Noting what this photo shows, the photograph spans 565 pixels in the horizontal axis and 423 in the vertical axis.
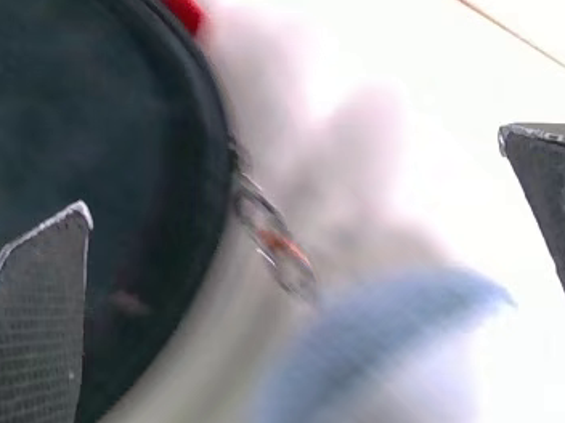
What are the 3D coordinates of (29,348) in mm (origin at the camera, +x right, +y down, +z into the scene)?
(-31, 17, 77)

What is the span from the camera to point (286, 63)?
214 mm

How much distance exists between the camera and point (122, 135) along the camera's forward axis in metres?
0.177

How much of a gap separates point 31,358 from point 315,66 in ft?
0.528

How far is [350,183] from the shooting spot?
205mm

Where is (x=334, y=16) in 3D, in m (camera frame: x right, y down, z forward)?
(0.019, -0.071, 0.227)

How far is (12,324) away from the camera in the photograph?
7.4 cm

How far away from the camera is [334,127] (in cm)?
21.0

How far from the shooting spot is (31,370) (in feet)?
0.252

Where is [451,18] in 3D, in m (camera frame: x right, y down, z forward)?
(0.064, -0.074, 0.241)

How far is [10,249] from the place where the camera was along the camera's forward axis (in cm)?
7.7

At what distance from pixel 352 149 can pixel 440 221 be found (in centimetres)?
3.6

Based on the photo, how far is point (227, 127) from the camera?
0.193 metres

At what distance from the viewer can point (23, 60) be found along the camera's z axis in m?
0.179

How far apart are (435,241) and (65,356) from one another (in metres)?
0.140
